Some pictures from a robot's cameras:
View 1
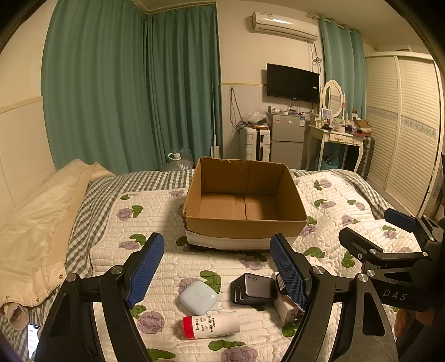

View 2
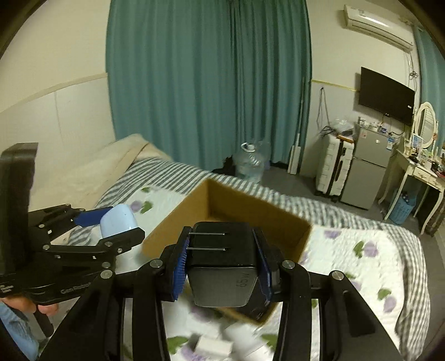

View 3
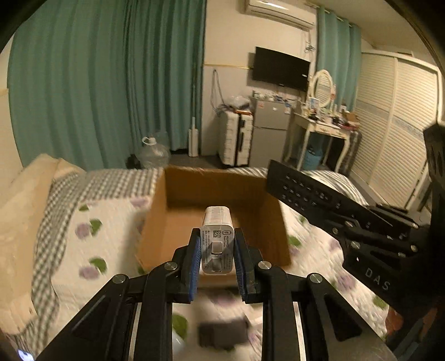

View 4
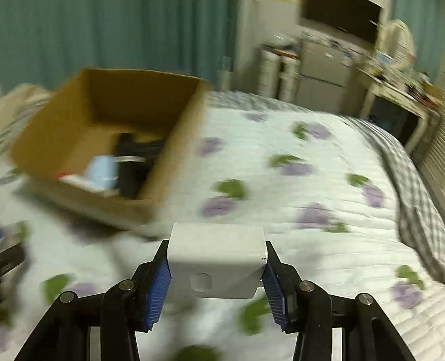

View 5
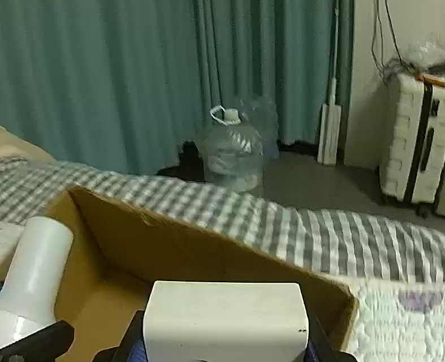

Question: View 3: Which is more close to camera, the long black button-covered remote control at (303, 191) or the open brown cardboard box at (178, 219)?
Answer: long black button-covered remote control

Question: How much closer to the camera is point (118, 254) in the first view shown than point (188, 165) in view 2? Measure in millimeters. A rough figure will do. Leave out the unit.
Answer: 353

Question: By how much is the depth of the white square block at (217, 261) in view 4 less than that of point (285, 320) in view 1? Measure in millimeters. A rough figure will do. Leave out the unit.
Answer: 95

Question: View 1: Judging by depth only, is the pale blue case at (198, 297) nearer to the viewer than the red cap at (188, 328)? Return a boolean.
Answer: false

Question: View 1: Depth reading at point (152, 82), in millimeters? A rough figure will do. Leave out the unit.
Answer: 1755

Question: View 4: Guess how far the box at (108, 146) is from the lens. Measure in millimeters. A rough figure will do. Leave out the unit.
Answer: 299

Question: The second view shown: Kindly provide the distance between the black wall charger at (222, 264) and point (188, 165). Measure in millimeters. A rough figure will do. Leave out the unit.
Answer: 570

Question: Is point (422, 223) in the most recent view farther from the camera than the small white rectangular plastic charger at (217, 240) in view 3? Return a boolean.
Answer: true

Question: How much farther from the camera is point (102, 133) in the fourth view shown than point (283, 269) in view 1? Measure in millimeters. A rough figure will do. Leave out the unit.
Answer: 228

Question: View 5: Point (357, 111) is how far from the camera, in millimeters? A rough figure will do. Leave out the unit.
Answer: 1868

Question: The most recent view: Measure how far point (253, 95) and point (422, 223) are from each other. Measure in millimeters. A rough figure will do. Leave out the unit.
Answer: 1197

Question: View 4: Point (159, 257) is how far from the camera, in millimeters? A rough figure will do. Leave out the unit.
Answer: 94

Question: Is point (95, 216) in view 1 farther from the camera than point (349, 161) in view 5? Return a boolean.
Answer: false

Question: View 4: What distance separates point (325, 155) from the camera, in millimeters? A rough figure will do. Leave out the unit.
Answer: 297

